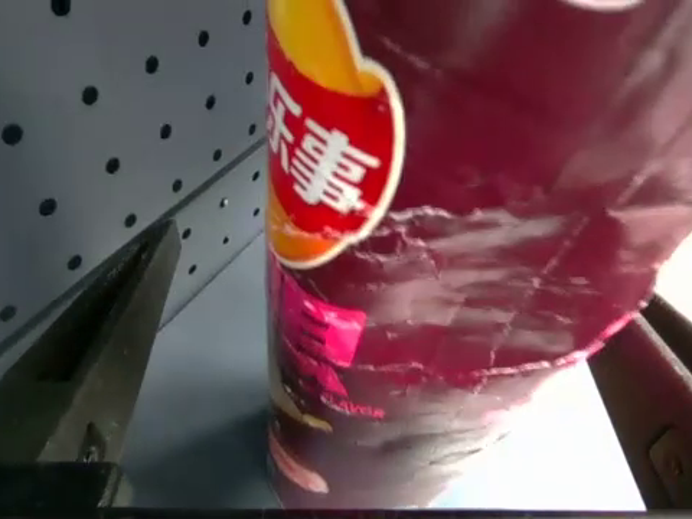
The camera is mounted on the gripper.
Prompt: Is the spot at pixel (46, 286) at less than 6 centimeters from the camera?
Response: No

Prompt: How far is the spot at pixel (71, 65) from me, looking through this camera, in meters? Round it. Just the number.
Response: 0.12

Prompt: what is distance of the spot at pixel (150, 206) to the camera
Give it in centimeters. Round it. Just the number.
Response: 17

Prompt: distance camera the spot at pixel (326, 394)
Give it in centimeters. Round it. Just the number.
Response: 9

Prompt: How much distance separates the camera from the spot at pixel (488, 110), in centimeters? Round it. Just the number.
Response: 5

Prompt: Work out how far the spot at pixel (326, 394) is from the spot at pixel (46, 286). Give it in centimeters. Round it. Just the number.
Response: 11

